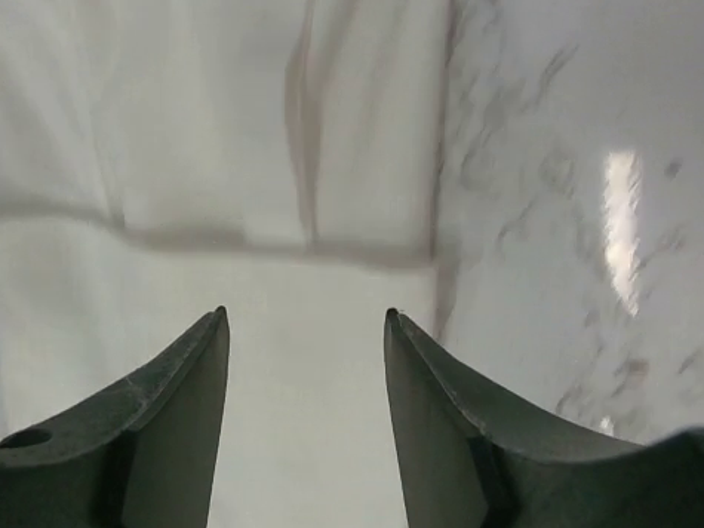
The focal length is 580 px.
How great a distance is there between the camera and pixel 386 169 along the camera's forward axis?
0.813 ft

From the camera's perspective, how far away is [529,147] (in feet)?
0.75

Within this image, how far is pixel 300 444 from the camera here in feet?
1.00

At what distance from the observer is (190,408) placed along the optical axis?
10.3 cm

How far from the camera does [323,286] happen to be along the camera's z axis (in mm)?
273

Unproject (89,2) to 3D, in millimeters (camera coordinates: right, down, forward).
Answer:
(-124, -124, 261)

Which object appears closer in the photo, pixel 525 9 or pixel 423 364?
pixel 423 364

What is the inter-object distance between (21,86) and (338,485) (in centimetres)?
26.7

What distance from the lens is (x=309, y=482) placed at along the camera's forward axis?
31.3 centimetres

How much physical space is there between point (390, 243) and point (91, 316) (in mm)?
181

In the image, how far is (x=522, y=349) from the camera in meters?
0.26

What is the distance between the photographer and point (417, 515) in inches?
4.44

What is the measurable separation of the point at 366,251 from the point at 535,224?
0.236 ft

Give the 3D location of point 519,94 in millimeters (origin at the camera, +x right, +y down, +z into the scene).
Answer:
(64, -65, 224)

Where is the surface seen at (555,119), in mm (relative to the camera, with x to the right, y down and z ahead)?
(77, -55, 223)

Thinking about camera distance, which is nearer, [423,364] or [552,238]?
[423,364]

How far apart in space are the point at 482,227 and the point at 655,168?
66mm

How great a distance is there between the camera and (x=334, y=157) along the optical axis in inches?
9.93

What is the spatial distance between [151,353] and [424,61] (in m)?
0.21

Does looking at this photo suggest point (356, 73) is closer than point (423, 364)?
No

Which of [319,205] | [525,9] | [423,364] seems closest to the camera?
[423,364]

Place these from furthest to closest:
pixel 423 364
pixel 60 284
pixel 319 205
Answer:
pixel 60 284 > pixel 319 205 > pixel 423 364

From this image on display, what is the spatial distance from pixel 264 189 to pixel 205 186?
31 mm
